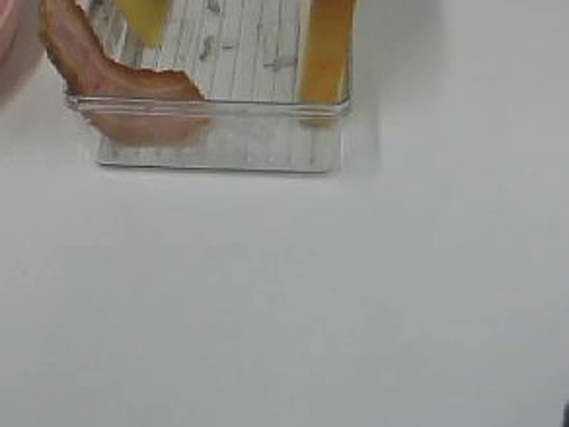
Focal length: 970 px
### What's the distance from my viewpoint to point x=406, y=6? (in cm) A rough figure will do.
About 56 centimeters.

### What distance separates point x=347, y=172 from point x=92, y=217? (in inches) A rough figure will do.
About 5 inches.

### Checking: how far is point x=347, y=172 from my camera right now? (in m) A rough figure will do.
0.48 meters, roughly.

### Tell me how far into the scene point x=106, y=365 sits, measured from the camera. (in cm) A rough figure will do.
Approximately 41 centimeters.

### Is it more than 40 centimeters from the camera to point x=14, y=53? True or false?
True

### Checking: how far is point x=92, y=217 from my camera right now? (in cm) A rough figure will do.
Estimated at 46 centimeters.

